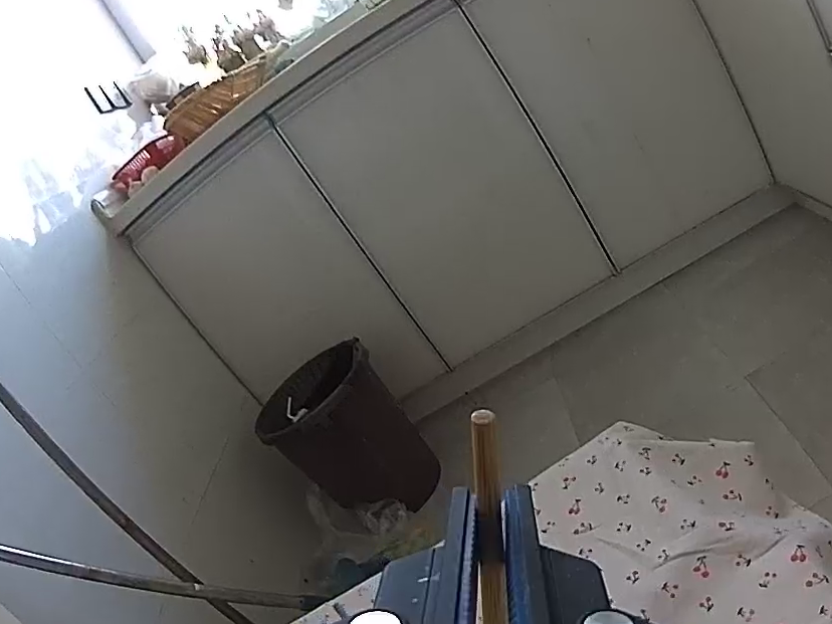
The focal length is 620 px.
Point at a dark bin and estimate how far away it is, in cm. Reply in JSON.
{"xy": [333, 419], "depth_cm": 101.4}
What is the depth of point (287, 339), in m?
1.242
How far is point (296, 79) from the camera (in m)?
1.002
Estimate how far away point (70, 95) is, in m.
1.093
